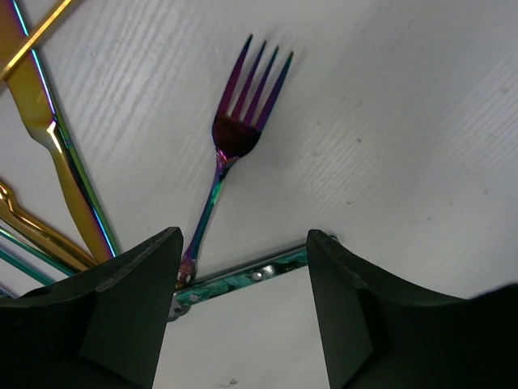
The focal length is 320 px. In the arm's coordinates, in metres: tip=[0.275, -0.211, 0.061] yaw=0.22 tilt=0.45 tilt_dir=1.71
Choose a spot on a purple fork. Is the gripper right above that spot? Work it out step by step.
Purple fork: at (236, 135)
Spot straight below the gripper: (244, 195)
Error right in the picture ~ -0.004 m
Error up in the picture ~ 0.038 m
Picture right, in the arm's axes = (cos(yaw), sin(yaw)) = (cos(0.22), sin(0.22)) = (0.976, 0.218)
Picture up, in the arm's axes = (-sin(yaw), cos(yaw)) = (-0.218, 0.976)
Move = error right * picture right + error up * picture up = -0.004 * (0.976, 0.218) + 0.038 * (-0.218, 0.976) = (-0.012, 0.036) m
Goal = tip + move = (0.275, -0.211) + (-0.012, 0.036) = (0.263, -0.175) m
Distance to move = sqrt((-0.012)**2 + 0.036**2) = 0.038 m
Lined up (within 0.02 m)? 0.038 >= 0.02, so no
